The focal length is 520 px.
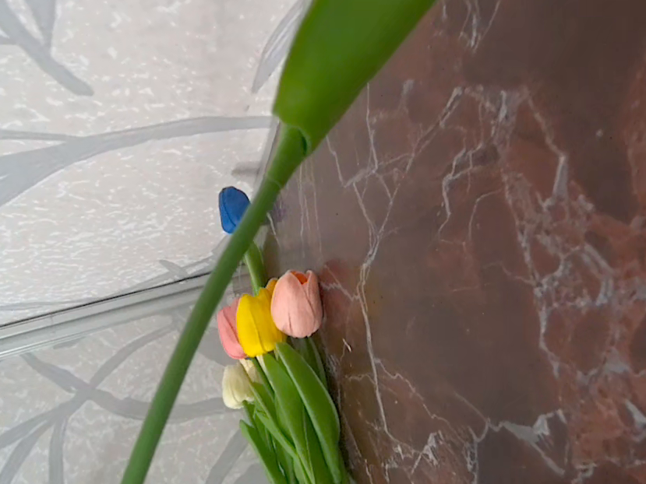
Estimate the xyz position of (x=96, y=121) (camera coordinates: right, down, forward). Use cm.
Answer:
(-17.0, -8.5, 39.9)

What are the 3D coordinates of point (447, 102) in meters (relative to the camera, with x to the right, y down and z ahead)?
(0.045, -0.047, 0.189)

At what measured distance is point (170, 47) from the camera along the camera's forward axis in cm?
34.9

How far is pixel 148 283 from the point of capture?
2.488 ft

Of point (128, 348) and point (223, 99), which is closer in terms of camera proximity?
point (223, 99)

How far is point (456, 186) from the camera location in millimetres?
195

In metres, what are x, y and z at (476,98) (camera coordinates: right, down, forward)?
(0.051, -0.045, 0.174)

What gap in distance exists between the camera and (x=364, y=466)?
0.37 metres

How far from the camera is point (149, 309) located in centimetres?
77.3

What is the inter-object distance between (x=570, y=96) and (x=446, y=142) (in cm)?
6.1

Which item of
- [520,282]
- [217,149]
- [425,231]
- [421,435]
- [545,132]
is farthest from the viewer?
[217,149]

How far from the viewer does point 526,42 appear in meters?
0.15

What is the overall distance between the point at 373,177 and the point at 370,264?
0.05m

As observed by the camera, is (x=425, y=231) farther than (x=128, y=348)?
No

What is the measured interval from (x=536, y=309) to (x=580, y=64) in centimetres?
7.2

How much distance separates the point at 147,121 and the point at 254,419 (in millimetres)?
282

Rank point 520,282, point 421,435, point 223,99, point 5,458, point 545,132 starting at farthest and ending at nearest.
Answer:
1. point 5,458
2. point 223,99
3. point 421,435
4. point 520,282
5. point 545,132

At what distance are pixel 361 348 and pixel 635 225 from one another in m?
0.21

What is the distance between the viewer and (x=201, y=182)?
537 millimetres

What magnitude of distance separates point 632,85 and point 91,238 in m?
0.55

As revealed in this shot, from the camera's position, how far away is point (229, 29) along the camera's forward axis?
350 millimetres

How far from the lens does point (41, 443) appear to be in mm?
705

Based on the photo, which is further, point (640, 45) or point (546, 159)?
point (546, 159)
